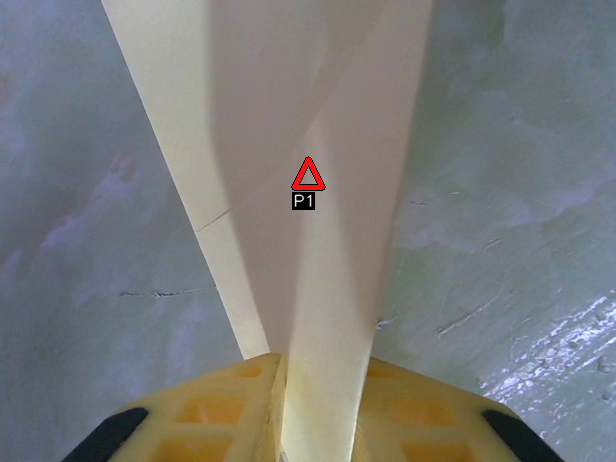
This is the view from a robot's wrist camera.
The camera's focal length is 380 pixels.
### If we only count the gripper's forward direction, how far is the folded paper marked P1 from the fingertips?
Estimated 3.0cm.

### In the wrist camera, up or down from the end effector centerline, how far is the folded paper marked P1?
About 3.5cm up.

